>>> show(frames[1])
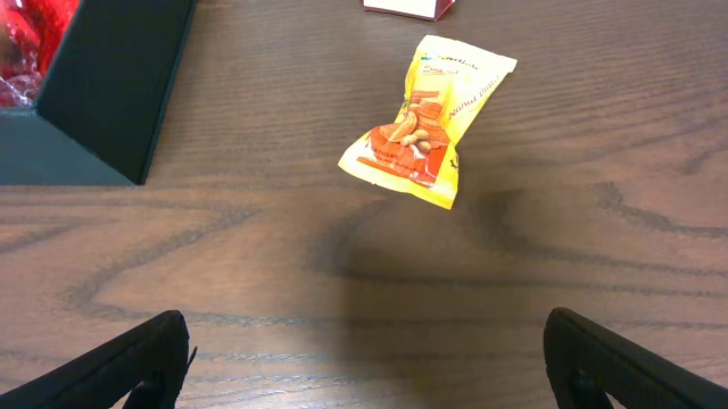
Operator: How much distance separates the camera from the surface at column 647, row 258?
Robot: Roughly 20.0 centimeters.
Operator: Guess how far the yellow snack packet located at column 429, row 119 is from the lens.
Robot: It's roughly 20.0 centimeters from the lens.
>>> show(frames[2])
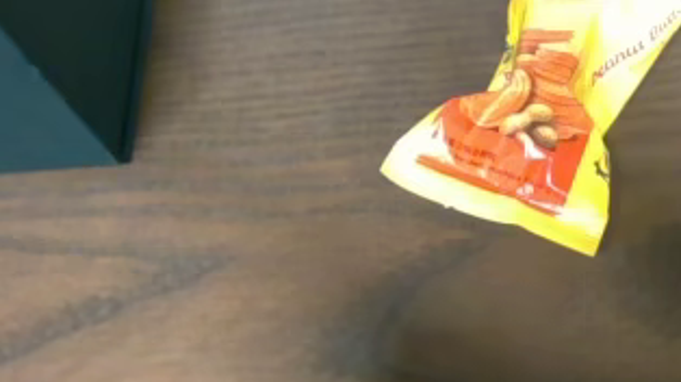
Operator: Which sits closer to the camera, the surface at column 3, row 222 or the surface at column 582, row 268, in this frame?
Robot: the surface at column 582, row 268
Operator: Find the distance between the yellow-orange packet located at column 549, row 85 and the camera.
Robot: 19.7 centimeters from the camera.
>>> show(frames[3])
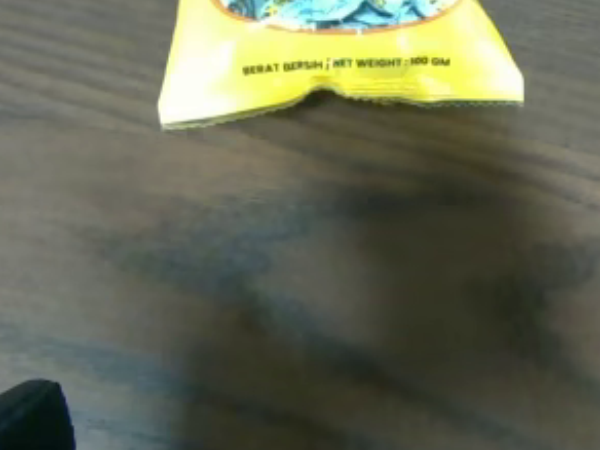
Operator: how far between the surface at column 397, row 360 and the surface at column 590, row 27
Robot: That's roughly 14.1 centimeters.
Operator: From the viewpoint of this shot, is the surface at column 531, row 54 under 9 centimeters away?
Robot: No.
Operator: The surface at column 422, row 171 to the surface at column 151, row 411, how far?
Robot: Just about 10.8 centimeters.
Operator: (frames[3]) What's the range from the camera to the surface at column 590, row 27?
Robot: The camera is 23.1 centimeters from the surface at column 590, row 27.
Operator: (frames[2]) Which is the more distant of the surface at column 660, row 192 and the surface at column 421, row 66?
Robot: The surface at column 421, row 66 is further.
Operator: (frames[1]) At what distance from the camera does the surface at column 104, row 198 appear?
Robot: Its depth is about 23.0 centimeters.
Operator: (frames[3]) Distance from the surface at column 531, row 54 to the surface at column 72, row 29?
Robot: Somewhere around 16.0 centimeters.
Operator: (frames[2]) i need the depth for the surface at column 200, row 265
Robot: Roughly 22.7 centimeters from the viewpoint.
